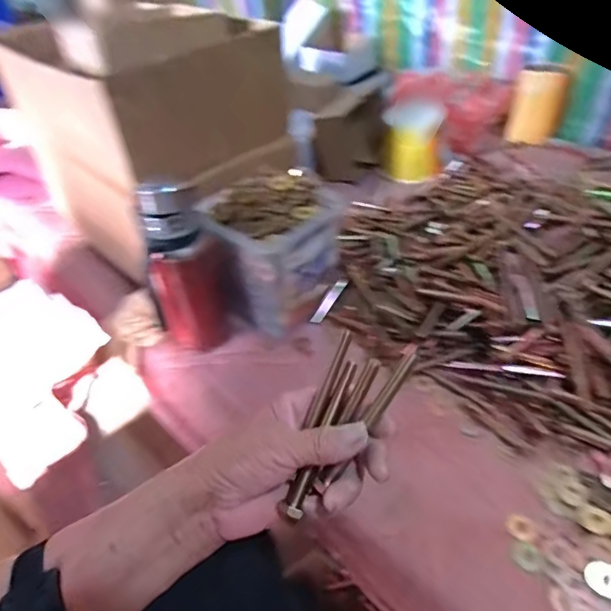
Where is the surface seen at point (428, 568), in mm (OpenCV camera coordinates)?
(111, 237, 422)

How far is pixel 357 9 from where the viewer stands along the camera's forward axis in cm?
111.2

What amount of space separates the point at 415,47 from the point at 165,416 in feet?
3.132

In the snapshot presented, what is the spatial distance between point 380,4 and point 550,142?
1.673 ft

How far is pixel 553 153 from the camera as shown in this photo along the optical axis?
0.920 meters

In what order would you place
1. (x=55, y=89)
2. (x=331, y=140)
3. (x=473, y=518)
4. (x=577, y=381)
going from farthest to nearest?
(x=331, y=140)
(x=55, y=89)
(x=577, y=381)
(x=473, y=518)

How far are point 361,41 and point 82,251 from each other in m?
0.807

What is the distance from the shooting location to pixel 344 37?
116.2cm

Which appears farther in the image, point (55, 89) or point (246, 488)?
point (55, 89)

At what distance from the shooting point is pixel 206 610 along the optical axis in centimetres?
46.0

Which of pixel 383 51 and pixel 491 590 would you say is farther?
pixel 383 51

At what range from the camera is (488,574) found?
403 millimetres

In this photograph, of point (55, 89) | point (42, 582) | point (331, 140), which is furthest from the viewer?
point (331, 140)

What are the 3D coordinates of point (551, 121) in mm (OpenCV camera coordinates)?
(492, -368, 935)

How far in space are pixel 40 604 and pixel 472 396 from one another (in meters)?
0.437

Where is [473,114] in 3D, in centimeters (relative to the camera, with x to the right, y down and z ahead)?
(32.3, -36.7, 90.0)

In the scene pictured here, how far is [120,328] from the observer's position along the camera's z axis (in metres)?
0.610

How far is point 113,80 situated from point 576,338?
55.8cm

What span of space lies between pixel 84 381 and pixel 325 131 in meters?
0.817

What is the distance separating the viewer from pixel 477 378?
0.543m

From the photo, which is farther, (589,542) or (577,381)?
(577,381)

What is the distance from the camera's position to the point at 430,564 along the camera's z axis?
16.69 inches

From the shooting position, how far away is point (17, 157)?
0.994m
